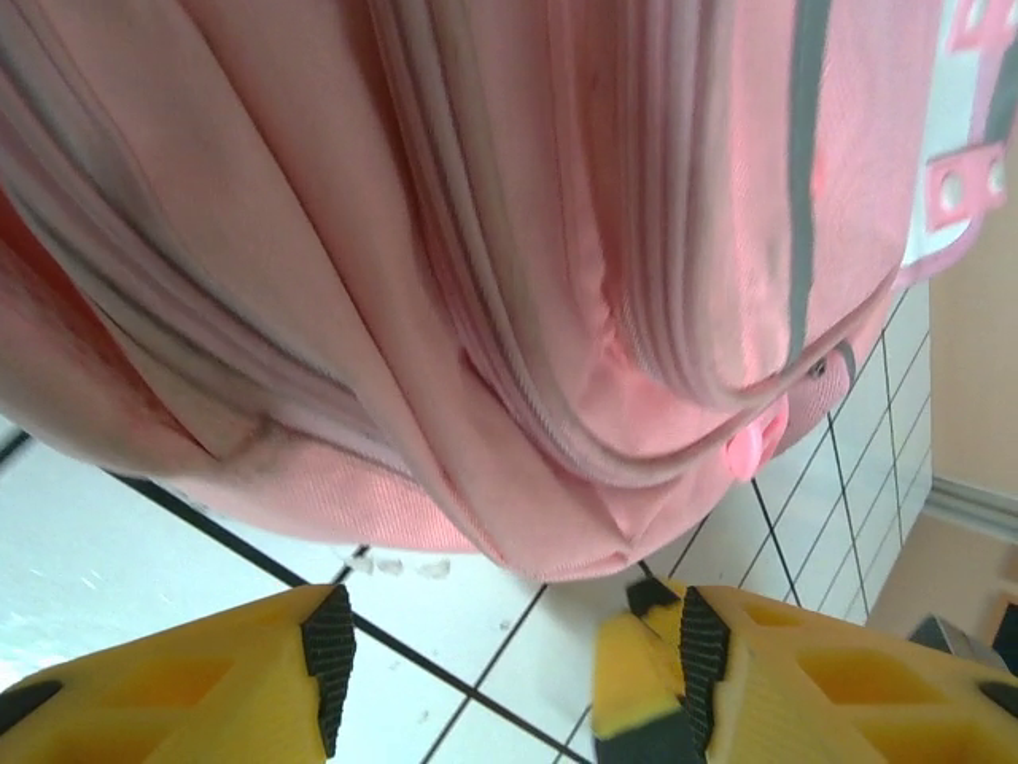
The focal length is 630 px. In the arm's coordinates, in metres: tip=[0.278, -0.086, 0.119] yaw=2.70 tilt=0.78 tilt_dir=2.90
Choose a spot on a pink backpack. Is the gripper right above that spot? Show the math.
Pink backpack: pixel (497, 277)
Going straight down, the gripper lands at: (338, 494)
Offset right in the image ~ 0.022 m
Offset up in the image ~ 0.045 m
Image right, in the arm's axes = (cos(yaw), sin(yaw)) = (cos(2.70), sin(2.70)) = (-0.904, 0.427)
Image up, in the arm's axes = (-sin(yaw), cos(yaw)) = (-0.427, -0.904)
Move = offset right * image right + offset up * image up = 0.022 * (-0.904, 0.427) + 0.045 * (-0.427, -0.904) = (-0.039, -0.031) m
New position = tip + move = (0.278, -0.086) + (-0.039, -0.031) = (0.239, -0.117) m
Distance to move = sqrt((-0.039)**2 + (-0.031)**2) = 0.050 m
Lined up (within 0.02 m)? 0.050 >= 0.02, so no
